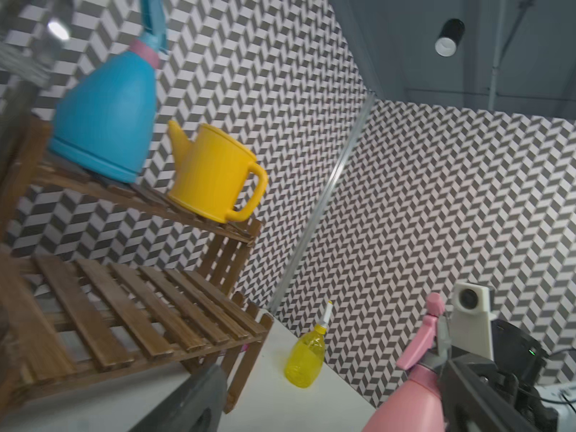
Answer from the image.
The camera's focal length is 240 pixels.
If I'm looking through this camera, how far away is pixel column 214, row 272, in centimetres? Answer in JSON.
=> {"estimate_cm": 47.9}
Distance of pixel column 232, row 271 relative to pixel column 214, row 272, in centimetres? Answer in JSON.
=> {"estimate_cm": 4.3}
Depth estimate for pixel column 255, row 41, please. In centimetres, please. Answer in JSON.
=> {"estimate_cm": 64.1}
What's the depth of pixel column 486, row 391 in this frame, in centimetres? Answer in JSON.
=> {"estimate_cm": 6.7}
Estimate depth: pixel column 343, row 44. In centimetres, please. Answer in JSON.
=> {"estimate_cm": 85.3}
From where the camera is, is pixel column 232, row 271 the more distant one compared to pixel column 382, row 153? Answer in JSON.
=> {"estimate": false}
How far into the scene is pixel column 144, row 198, counting from the camera, in centimetres? Answer in JSON.
=> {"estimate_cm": 31.2}
